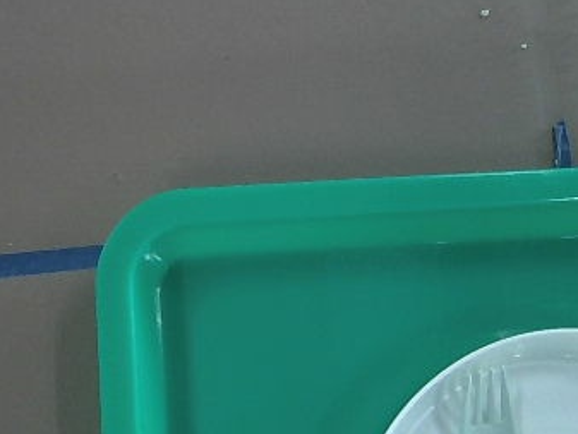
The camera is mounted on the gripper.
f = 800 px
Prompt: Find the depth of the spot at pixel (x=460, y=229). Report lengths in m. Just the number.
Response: 0.338

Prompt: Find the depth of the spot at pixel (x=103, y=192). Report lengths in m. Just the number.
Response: 0.332

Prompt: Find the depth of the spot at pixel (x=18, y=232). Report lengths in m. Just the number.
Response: 0.324

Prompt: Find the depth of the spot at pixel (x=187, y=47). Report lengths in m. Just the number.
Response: 0.347

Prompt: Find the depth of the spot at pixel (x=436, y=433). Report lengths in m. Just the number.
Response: 0.329

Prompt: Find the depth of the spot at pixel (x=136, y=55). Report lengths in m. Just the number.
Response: 0.343

